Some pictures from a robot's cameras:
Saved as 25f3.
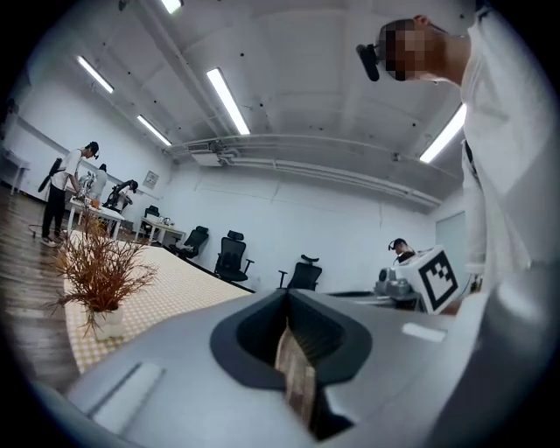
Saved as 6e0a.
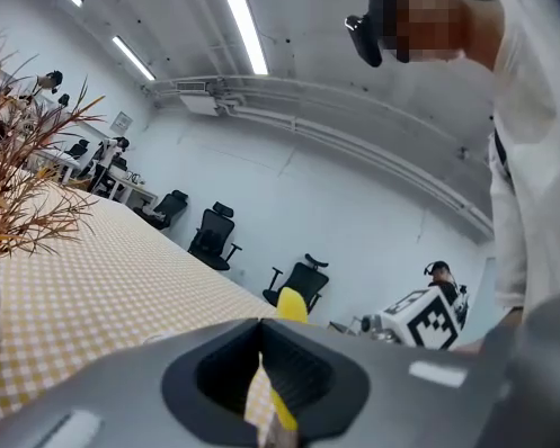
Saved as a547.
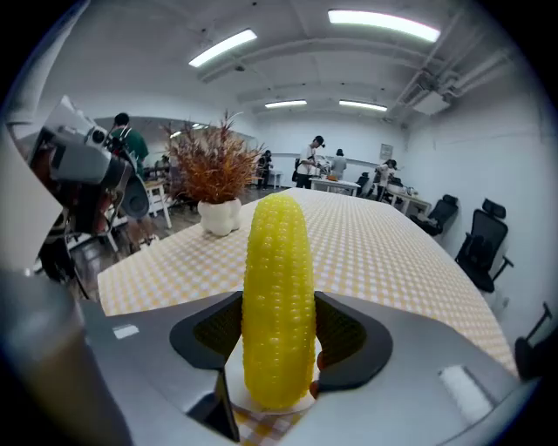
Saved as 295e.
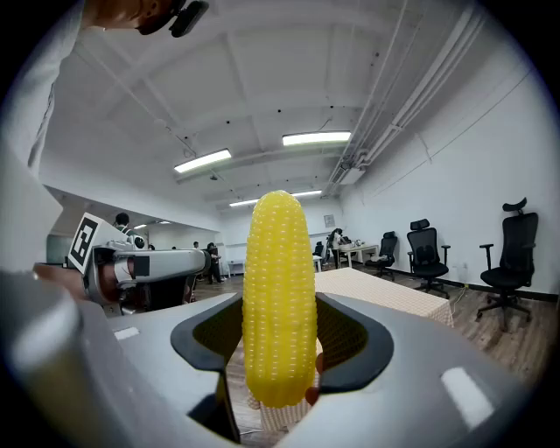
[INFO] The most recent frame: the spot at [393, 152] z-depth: 2.07 m
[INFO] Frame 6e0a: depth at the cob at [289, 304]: 0.17 m
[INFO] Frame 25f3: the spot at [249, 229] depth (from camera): 2.82 m
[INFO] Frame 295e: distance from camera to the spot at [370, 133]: 2.34 m
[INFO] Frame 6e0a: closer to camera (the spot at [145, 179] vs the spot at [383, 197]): The spot at [383, 197]
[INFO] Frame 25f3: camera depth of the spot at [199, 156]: 3.07 m
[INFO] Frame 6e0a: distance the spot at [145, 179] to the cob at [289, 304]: 4.34 m
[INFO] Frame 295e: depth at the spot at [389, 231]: 2.60 m
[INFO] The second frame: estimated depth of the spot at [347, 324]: 2.14 m
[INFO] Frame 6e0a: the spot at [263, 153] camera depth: 2.84 m
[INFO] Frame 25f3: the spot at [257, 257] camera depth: 2.61 m
